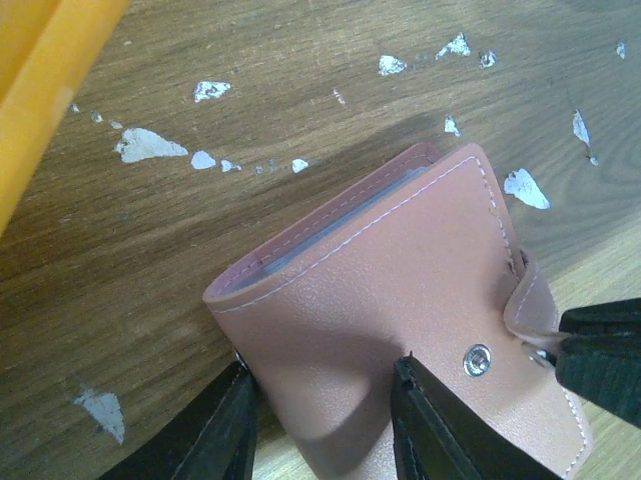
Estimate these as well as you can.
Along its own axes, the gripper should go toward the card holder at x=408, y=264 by 0.8 inches right and 1.1 inches up.
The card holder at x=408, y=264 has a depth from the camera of 3.5 inches.
